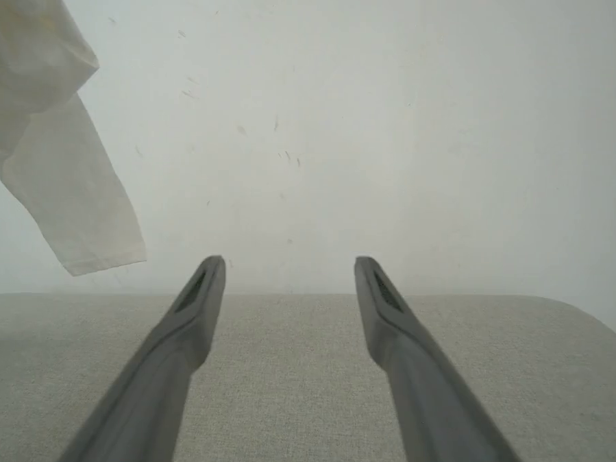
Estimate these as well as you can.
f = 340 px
Query: Which sits further from the lens, point (589,219) or point (275,454)?
Result: point (589,219)
Query: Give the depth of point (494,195) relative to the camera. [mm]
Result: 606
Query: ok so point (61,280) and point (281,191), which one is further away from the camera in this shot
Result: point (61,280)
Query: So how far away from us is point (460,113) in this picture in mm?
Result: 563
Query: What depth would a depth sensor at the camera report for point (263,222) in mm?
Result: 658
